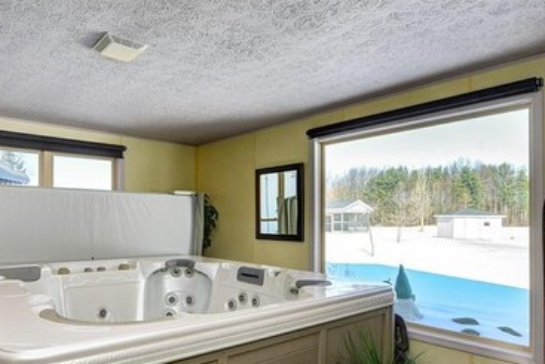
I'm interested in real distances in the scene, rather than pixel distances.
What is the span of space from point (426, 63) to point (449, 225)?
3.76 feet

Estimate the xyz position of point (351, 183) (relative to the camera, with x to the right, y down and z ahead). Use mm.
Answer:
(647, 32, 3674)

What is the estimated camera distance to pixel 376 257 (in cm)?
350

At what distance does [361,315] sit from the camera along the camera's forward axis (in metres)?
2.08

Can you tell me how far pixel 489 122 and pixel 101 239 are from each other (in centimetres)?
295

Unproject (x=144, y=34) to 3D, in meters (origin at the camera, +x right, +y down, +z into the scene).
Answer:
(-0.72, -0.80, 2.15)

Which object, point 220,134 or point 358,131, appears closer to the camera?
point 358,131

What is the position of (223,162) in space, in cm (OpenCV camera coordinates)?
(-62, -22, 477)

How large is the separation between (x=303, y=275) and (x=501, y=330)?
1.35 metres

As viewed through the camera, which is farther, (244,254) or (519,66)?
(244,254)

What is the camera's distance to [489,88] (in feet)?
9.53

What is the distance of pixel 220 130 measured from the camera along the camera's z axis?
14.3 ft

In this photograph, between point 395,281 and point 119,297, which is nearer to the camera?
point 119,297

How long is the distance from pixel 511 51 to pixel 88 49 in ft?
8.22

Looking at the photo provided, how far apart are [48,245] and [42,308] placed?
1602 millimetres

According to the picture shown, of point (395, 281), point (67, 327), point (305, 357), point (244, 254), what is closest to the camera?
point (67, 327)

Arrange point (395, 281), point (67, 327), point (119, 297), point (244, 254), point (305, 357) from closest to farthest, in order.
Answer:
point (67, 327)
point (305, 357)
point (119, 297)
point (395, 281)
point (244, 254)

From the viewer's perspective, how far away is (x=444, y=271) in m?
3.14

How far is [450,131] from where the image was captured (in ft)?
10.4

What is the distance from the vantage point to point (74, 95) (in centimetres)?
294

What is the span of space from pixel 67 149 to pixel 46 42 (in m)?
1.90

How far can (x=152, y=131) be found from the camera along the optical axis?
4228 mm

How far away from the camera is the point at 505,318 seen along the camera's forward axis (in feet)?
9.28
